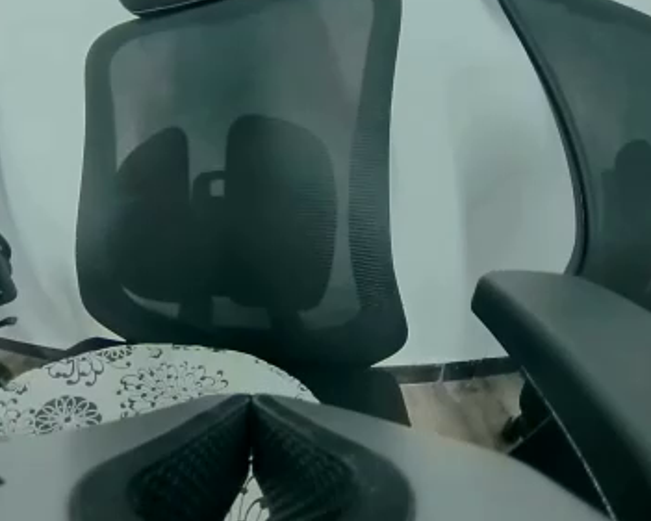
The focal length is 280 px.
Operator: Compute the depth of the spot at (206, 377) in camera coordinates. Use a full sentence.
Robot: The depth of the spot at (206, 377) is 0.276 m.
Operator: What depth does the camera see the spot at (349, 273) at? Use a full sentence.
Robot: The spot at (349, 273) is at a depth of 0.318 m.
Operator: Along the viewing direction, how far away is the spot at (132, 134)? Use a full sentence.
Robot: The distance between the lens and the spot at (132, 134) is 0.314 m.
Operator: Is the spot at (143, 241) more than 0.6 m from where the picture was taken?
Robot: No
Operator: From the camera, how far is the spot at (193, 260)? Use a full sentence.
Robot: From the lens, the spot at (193, 260) is about 0.326 m away.
Operator: Let me check the distance from the spot at (193, 260) to the spot at (206, 377). Use a full sentence.
Robot: The vector from the spot at (193, 260) to the spot at (206, 377) has a length of 0.145 m.
